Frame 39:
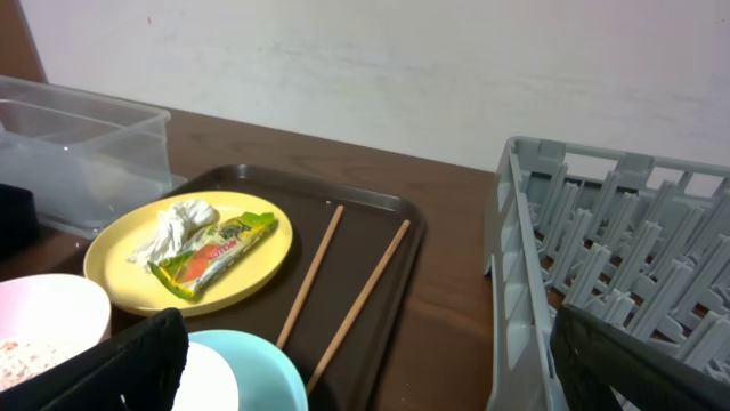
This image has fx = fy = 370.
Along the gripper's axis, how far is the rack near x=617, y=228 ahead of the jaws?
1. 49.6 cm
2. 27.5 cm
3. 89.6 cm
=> 2
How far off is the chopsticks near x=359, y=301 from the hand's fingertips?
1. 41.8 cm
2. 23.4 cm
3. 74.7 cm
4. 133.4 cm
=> 2
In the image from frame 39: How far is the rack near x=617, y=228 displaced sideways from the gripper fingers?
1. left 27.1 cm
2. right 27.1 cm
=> 2
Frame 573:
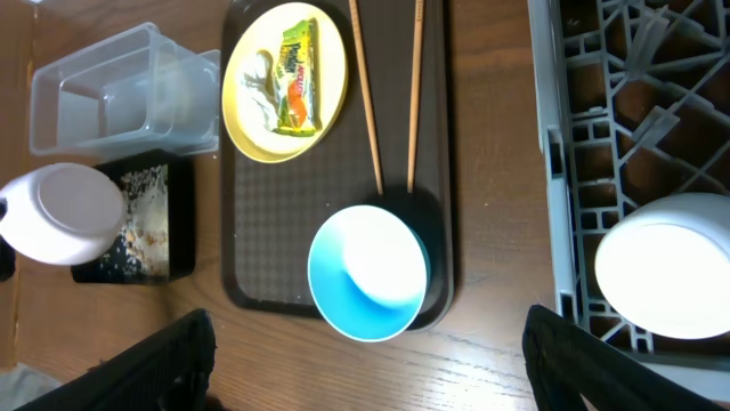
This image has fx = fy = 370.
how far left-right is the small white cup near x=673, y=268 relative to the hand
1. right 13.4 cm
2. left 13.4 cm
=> 1
